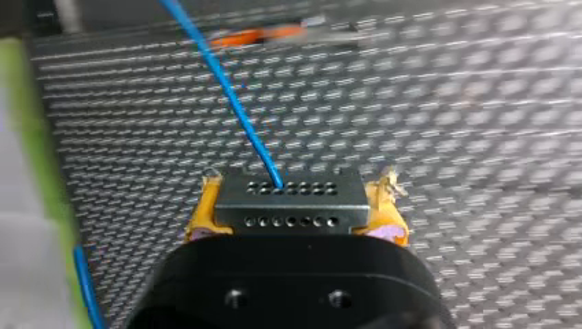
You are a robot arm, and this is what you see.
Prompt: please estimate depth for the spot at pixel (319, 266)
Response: 0.080 m

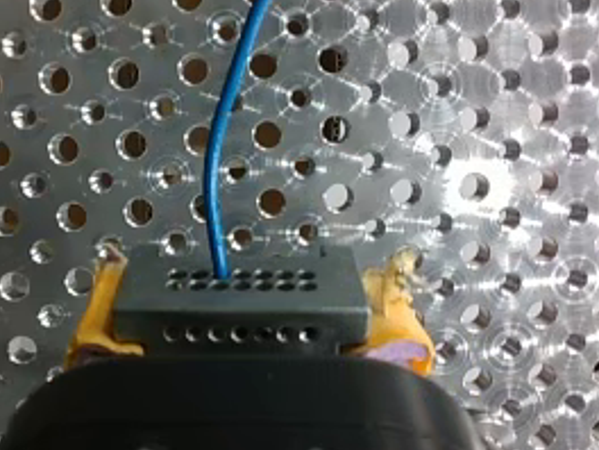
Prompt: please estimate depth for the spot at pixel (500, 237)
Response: 0.213 m

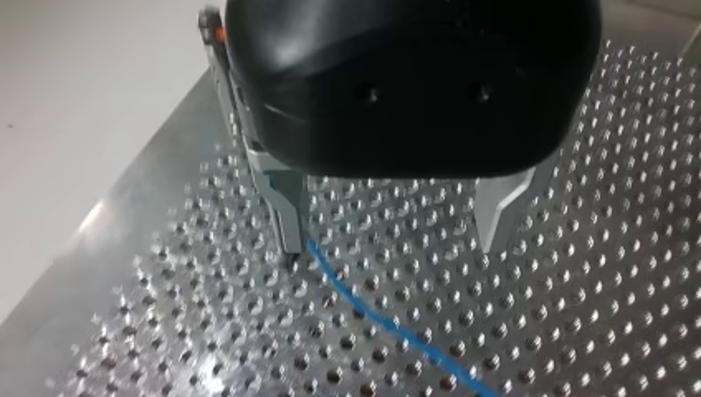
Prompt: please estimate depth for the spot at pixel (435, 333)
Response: 0.297 m

